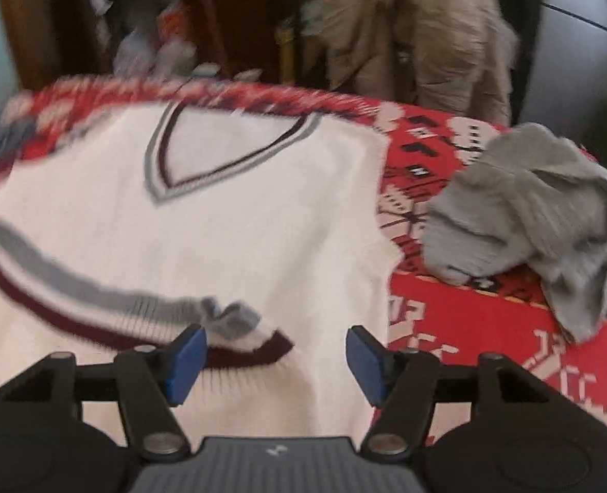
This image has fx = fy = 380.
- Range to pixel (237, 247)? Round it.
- approx. 11 inches
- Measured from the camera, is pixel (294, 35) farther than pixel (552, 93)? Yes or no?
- yes
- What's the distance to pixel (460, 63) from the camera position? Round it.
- approx. 32 inches
